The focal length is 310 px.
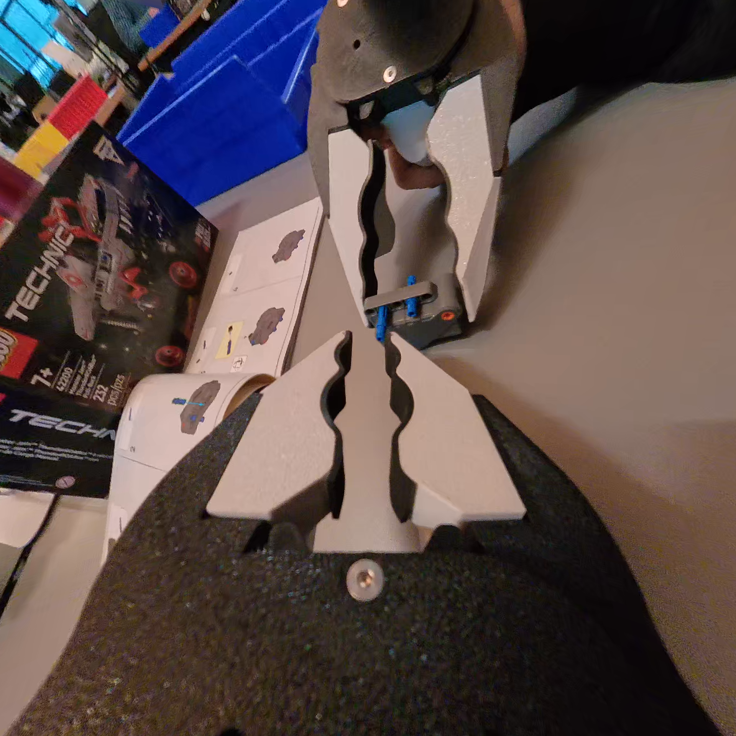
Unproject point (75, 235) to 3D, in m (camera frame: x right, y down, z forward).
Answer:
(-0.238, -0.108, 0.252)

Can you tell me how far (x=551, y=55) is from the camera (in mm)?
176

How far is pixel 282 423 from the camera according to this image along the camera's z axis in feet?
0.280

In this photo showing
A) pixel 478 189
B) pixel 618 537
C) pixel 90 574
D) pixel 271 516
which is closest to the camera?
pixel 271 516

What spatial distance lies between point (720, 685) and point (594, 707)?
0.109 metres

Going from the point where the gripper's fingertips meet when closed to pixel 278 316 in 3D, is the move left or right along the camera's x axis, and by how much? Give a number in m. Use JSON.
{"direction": "left", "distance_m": 0.077}

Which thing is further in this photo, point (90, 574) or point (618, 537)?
point (90, 574)

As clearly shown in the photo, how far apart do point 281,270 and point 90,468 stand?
9.29 inches

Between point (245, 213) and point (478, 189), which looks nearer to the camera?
point (478, 189)

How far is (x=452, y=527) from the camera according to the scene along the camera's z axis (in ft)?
0.200

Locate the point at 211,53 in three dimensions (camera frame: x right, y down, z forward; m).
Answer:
(-0.232, -0.465, 0.456)

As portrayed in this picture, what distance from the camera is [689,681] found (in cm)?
9.6

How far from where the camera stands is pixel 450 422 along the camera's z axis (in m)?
0.086

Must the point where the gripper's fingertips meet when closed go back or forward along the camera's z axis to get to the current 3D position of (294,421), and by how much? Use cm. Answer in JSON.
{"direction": "back", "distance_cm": 6.7}

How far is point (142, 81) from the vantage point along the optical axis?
104.14 inches

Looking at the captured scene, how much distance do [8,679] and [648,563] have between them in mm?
447

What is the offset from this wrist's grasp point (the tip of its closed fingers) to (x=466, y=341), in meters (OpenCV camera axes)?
(0.056, -0.001, 0.023)

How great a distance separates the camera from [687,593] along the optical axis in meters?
0.103

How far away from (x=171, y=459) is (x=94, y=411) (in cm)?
9.0

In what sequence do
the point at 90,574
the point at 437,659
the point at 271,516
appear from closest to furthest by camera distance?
the point at 437,659, the point at 271,516, the point at 90,574

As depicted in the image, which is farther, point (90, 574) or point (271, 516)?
point (90, 574)

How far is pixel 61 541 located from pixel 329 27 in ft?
1.450

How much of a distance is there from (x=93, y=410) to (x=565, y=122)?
0.395m

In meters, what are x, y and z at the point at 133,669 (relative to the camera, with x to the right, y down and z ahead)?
(-0.031, 0.040, 0.041)

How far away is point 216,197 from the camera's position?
452 mm

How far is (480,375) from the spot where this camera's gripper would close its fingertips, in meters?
0.064

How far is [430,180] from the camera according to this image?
0.204 m
